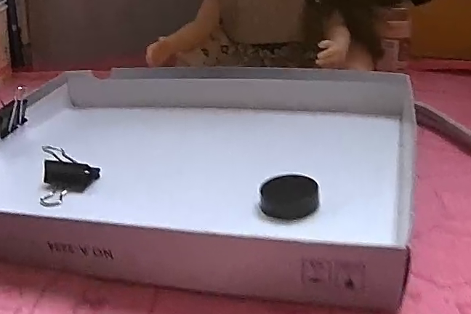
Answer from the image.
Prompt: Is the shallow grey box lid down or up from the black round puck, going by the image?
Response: Down

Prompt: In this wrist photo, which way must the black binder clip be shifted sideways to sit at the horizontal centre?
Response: Right

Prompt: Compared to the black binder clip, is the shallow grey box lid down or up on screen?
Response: Down

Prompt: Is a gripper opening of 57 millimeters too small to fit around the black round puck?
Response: No

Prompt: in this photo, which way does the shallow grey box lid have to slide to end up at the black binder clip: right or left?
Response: Left

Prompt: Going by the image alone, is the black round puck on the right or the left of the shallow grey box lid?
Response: Right

